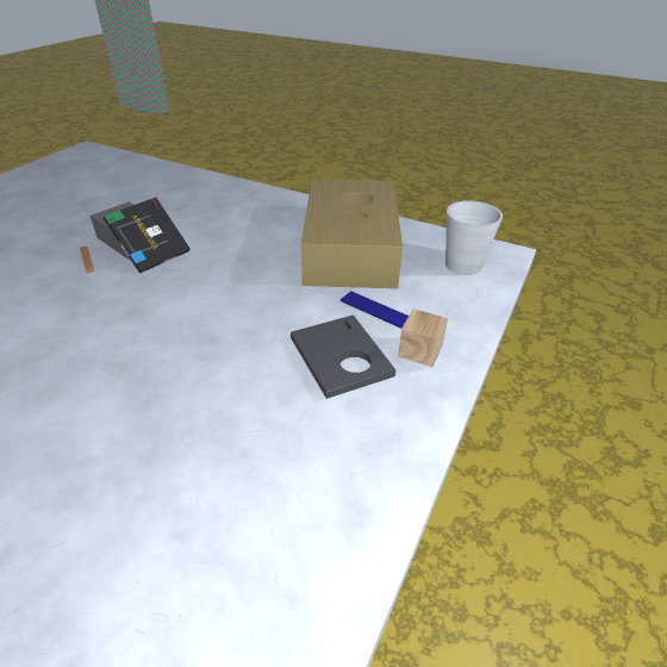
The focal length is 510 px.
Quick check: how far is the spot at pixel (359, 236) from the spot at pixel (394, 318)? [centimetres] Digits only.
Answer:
11.9
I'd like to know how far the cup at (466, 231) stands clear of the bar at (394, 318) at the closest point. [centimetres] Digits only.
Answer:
12.6
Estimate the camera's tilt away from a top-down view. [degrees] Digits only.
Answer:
50
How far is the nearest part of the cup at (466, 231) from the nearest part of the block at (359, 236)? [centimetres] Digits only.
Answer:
6.3
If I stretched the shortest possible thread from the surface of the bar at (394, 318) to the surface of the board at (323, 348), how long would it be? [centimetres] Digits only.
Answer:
2.4
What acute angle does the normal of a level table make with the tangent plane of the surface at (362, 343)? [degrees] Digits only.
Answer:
90
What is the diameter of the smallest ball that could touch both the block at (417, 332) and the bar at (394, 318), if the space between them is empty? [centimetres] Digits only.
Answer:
0.6
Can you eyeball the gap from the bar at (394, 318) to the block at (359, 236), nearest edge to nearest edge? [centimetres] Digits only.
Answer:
1.2
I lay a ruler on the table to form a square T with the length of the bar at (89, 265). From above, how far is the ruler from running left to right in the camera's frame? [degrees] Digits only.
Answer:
28
